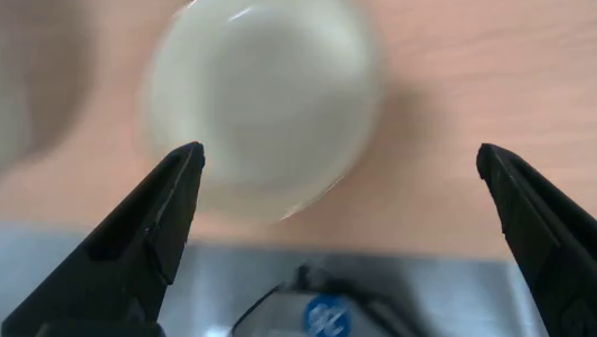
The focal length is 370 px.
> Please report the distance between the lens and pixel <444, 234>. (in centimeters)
Roughly 18.7 centimeters.
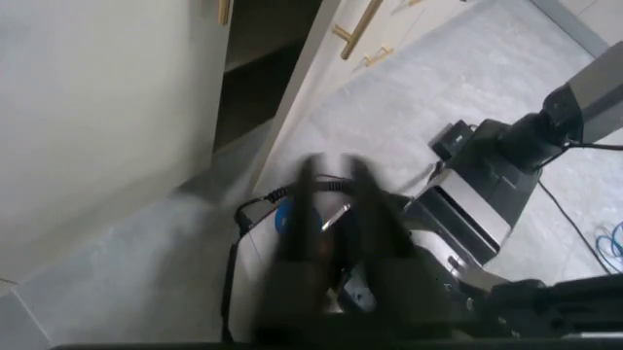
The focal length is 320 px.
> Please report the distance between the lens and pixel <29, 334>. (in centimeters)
Roughly 55.7 centimeters.
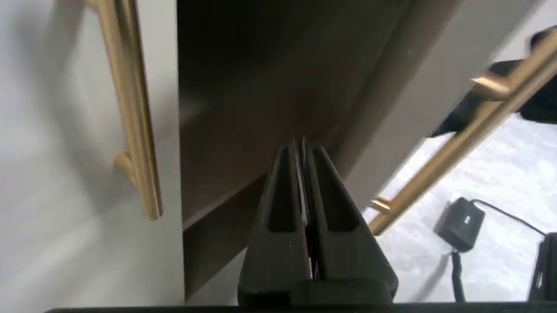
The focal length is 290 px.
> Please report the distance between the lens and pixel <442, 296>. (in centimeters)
Roughly 78.1 centimeters.
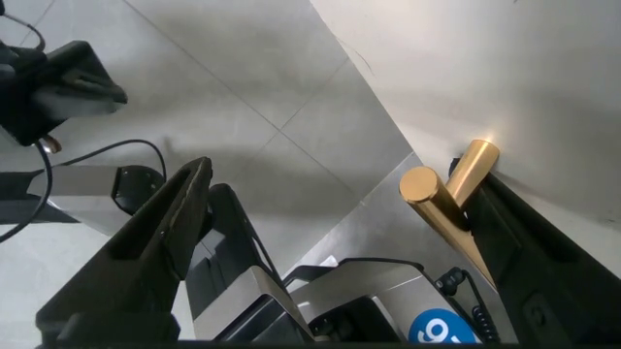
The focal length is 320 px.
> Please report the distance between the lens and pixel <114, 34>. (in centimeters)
Roughly 49.6 centimeters.
